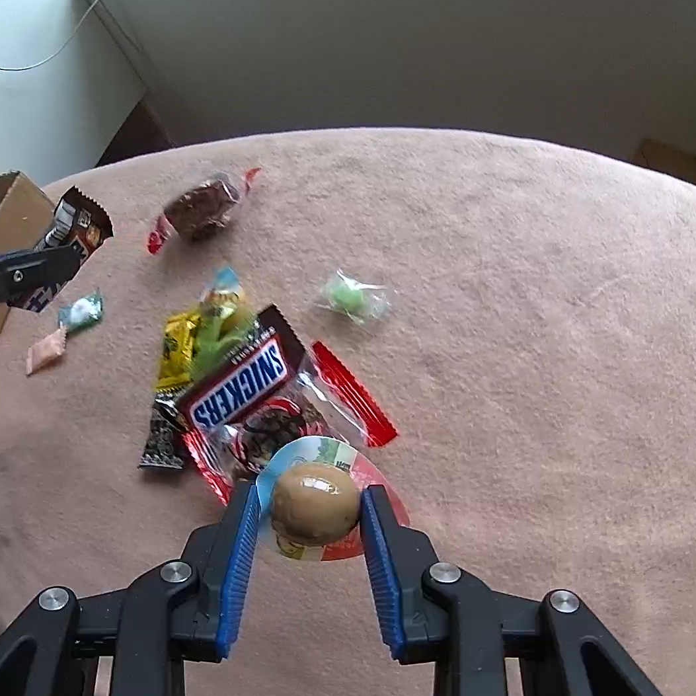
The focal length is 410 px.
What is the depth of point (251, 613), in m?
0.171
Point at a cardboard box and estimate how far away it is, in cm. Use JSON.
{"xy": [2, 214], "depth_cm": 25.0}
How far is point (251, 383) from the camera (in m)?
0.184
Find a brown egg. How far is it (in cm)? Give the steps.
Location: (314, 498)
Endpoints: (312, 545), (318, 463)
Apparent size = √((318 − 312)² + (545 − 463)²) = 82 px
Actual size ≈ 2.4 cm
Depth = focal length × actual size ÷ apparent size = 410 × 2.4 ÷ 82 = 12.0 cm
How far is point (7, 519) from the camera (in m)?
0.223
